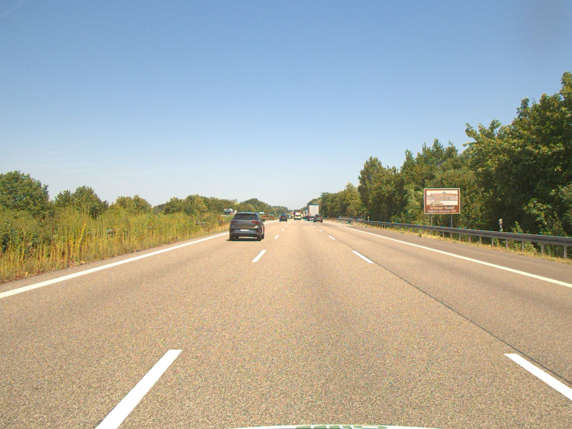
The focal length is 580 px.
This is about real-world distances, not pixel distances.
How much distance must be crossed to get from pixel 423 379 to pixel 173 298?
5979mm

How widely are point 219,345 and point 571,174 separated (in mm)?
29403

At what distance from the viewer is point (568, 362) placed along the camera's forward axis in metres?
5.96

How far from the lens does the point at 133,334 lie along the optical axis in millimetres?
7340

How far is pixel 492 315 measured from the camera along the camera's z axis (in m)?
8.72

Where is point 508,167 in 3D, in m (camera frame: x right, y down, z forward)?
(13.66, -2.75, 34.92)

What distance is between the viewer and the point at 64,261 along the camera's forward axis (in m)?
16.4

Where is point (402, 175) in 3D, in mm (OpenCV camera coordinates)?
(14427, -4577, 71241)

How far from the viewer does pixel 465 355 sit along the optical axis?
623 cm

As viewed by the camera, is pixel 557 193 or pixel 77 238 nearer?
pixel 77 238

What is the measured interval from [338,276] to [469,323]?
6.08 m

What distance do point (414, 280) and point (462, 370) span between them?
7.61 meters

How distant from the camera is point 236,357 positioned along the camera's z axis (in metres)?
6.20

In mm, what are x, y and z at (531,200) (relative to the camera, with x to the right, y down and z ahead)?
(13488, -752, 31112)

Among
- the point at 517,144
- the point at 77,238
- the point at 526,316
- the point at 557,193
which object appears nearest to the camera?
the point at 526,316

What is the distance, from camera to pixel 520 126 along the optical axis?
34959 millimetres

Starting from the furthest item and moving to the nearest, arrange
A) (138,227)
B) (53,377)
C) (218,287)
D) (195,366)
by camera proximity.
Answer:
1. (138,227)
2. (218,287)
3. (195,366)
4. (53,377)

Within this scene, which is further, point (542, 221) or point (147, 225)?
point (542, 221)

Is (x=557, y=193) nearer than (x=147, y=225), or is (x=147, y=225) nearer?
(x=147, y=225)

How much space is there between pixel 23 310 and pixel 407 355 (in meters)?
6.01

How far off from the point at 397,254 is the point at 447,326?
14515 millimetres

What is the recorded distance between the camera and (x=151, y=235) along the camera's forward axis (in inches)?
1156

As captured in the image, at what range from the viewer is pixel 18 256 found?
1515cm
